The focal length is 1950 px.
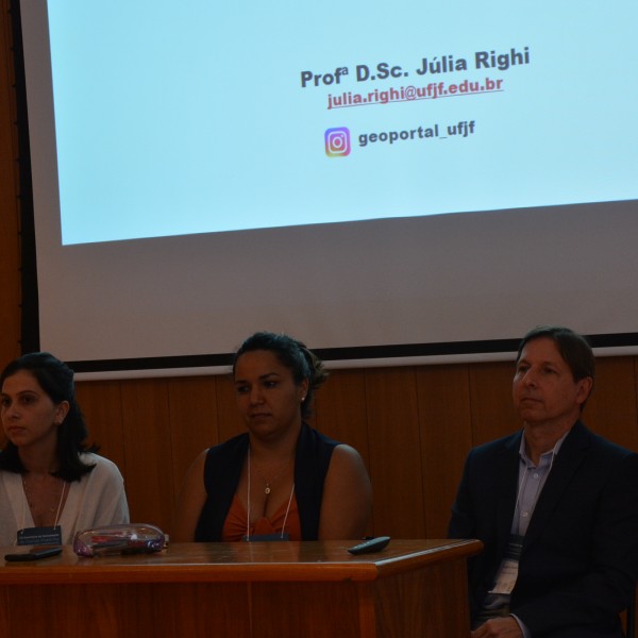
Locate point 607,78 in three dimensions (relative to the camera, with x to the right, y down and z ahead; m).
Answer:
(0.85, -0.71, 5.75)

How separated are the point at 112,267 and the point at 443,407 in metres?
1.36

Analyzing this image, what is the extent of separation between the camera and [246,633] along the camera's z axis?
3.51m

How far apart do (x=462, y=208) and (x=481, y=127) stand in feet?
0.89

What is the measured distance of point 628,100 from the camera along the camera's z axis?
5.72m

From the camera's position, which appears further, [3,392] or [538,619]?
[3,392]

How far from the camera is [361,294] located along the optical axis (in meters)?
6.33

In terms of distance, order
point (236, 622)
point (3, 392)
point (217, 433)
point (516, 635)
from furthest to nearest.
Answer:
point (217, 433) > point (3, 392) > point (516, 635) > point (236, 622)

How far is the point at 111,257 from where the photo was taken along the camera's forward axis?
22.7ft

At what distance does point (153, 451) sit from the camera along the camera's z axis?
7.01 m

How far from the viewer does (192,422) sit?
690 centimetres

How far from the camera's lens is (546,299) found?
5950 mm

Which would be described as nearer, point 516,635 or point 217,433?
point 516,635

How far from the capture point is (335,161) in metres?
6.33

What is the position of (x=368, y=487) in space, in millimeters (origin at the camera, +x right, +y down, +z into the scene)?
(135, 459, 5301)

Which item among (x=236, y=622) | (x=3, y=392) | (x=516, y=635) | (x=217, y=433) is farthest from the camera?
(x=217, y=433)

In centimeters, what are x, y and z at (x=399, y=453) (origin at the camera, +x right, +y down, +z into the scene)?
(27, 45, 644)

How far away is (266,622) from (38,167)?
389cm

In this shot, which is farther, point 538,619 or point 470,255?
point 470,255

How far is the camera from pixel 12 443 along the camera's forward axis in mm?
5749

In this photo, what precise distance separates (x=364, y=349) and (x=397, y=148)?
67cm

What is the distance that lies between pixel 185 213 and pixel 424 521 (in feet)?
4.41

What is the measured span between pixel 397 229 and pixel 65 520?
1501 mm
